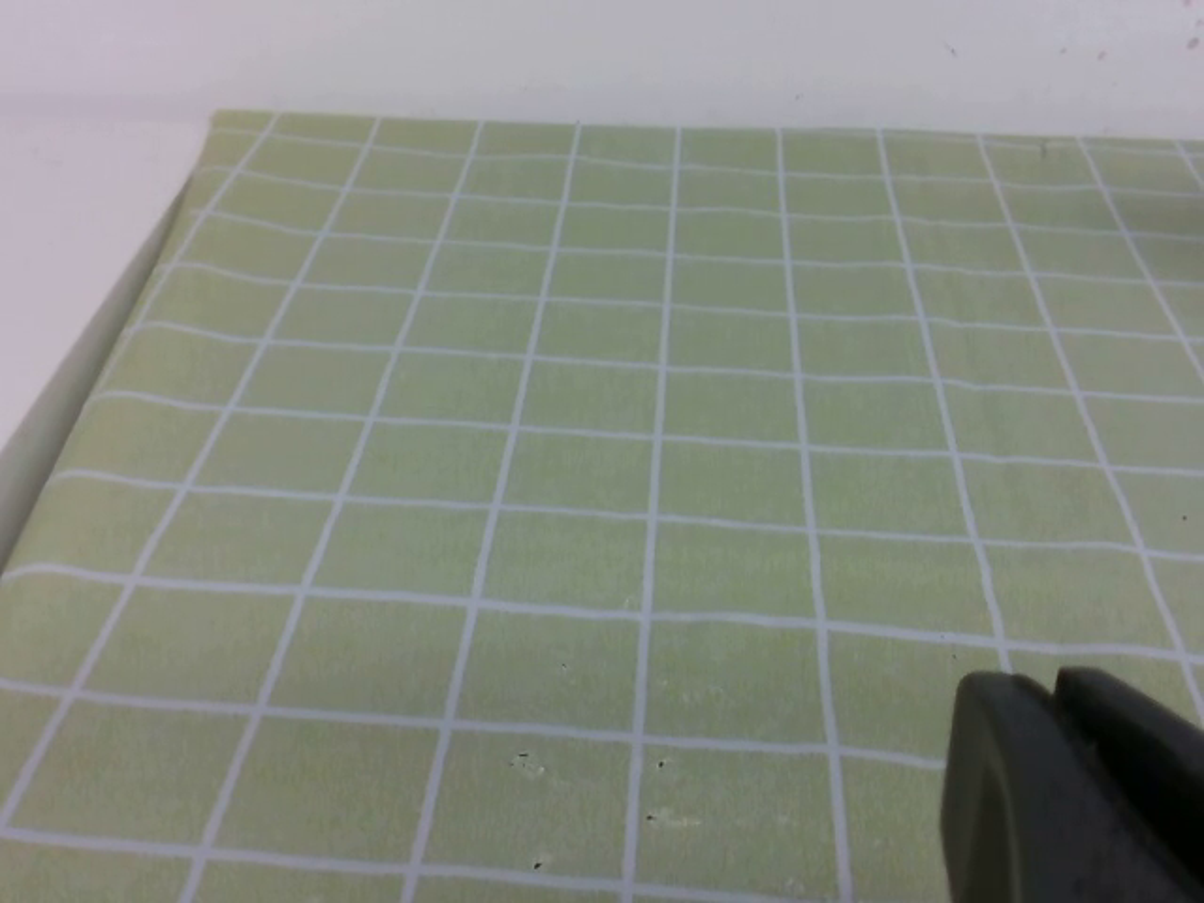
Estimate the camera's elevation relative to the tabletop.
The camera is at 9.6 inches.
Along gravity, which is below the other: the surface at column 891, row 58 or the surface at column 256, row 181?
It's the surface at column 256, row 181.
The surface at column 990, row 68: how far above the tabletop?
It's 1.1 inches up.
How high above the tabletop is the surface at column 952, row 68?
Its height is 1.1 inches.
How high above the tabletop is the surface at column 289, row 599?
Its height is 0.0 inches.
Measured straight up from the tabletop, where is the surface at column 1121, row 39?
It's 1.7 inches up.
